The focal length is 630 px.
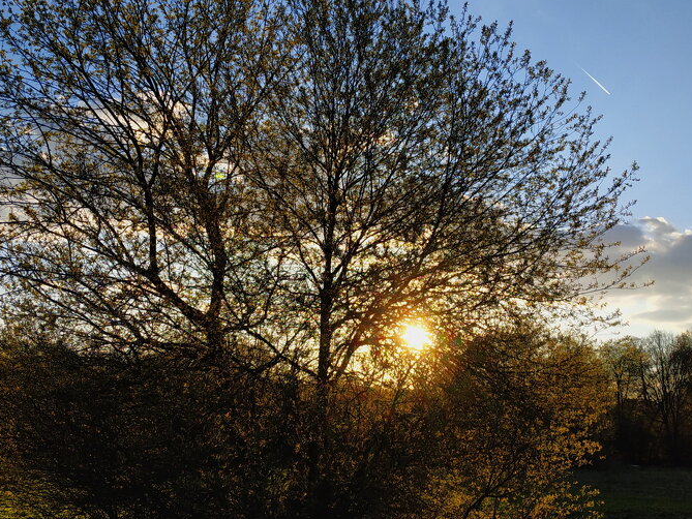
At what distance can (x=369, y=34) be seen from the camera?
9589 mm

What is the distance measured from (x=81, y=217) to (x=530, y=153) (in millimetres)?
6621

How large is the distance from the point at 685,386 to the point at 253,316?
164 ft

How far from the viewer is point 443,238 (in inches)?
363

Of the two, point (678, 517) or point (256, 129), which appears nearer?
point (256, 129)

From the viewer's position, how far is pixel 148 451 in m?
7.85

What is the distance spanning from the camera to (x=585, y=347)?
31.1 feet

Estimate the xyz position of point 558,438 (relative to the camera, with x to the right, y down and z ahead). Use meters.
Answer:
(3.10, 2.63, 9.30)

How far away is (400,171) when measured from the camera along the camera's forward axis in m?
9.24

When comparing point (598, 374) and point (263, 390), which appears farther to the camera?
point (598, 374)

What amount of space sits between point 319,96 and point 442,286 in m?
3.40

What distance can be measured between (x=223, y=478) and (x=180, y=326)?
6.68ft

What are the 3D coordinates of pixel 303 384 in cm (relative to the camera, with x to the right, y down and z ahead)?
(-58, 167, 837)

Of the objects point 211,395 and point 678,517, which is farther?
point 678,517

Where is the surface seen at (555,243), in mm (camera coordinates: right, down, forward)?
(3117, -242, 9445)

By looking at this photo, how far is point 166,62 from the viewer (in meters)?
8.93

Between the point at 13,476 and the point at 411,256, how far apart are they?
677 centimetres

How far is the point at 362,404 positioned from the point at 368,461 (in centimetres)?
78

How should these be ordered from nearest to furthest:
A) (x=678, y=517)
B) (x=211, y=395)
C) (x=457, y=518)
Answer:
(x=211, y=395) < (x=457, y=518) < (x=678, y=517)

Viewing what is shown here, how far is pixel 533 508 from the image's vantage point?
367 inches

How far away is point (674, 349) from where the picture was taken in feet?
164

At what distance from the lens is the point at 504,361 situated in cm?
906

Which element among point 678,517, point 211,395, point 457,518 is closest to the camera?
point 211,395
